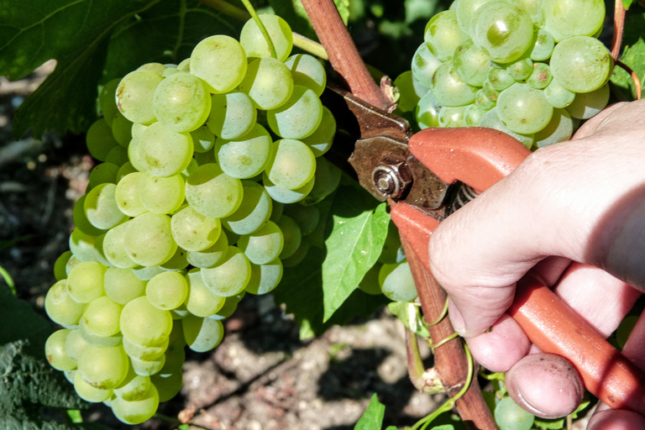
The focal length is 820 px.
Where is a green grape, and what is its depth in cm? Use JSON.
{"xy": [581, 64], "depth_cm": 20.7}
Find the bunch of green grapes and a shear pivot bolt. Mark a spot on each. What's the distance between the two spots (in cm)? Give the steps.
Bunch of green grapes: pixel (186, 210), depth: about 21.8 cm
Shear pivot bolt: pixel (391, 179), depth: about 22.8 cm
Difference across the image: about 5.6 cm
Depth difference = 22.8 - 21.8 = 1.0 cm
Distance = sqrt(difference across the image^2 + depth difference^2) = sqrt(5.6^2 + 1.0^2) = 5.7 cm
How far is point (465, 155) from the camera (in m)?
0.22
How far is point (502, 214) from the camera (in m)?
0.20
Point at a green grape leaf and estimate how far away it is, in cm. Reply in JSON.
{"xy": [351, 245], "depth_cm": 25.5}
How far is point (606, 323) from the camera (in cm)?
25.0
